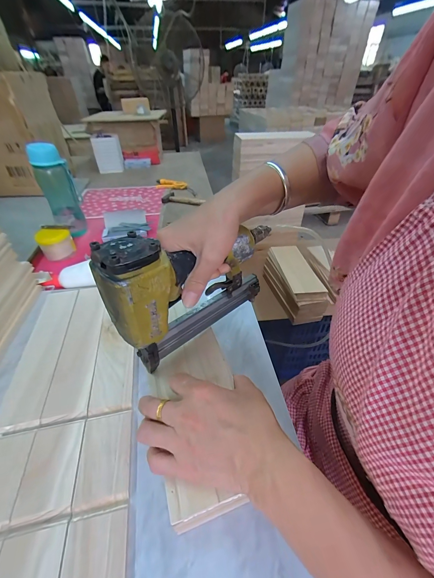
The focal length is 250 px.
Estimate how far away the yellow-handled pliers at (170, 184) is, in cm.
104.7
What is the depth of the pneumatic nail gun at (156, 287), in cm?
31.0
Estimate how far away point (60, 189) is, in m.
0.651
